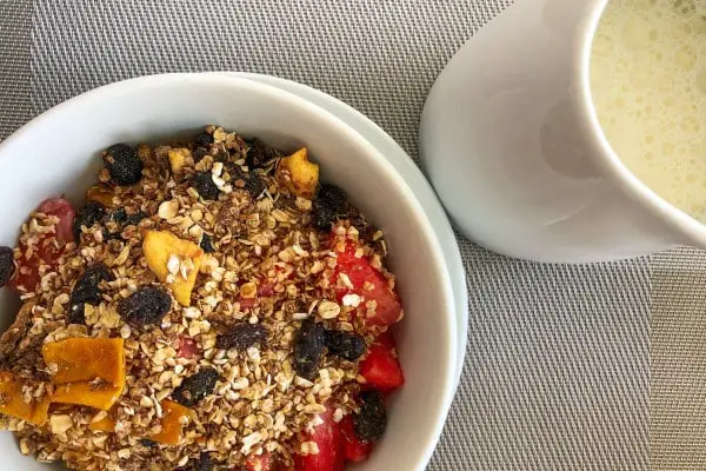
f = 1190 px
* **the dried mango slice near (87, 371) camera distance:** 29.2 centimetres
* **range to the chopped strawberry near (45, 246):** 30.9 centimetres
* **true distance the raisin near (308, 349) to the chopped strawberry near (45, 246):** 7.5 centimetres
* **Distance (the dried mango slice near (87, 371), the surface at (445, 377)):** 8.8 centimetres
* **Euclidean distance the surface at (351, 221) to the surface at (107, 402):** 7.8 centimetres
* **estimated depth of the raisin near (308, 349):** 29.8 centimetres
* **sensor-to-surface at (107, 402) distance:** 29.0 centimetres
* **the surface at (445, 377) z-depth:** 29.3 centimetres
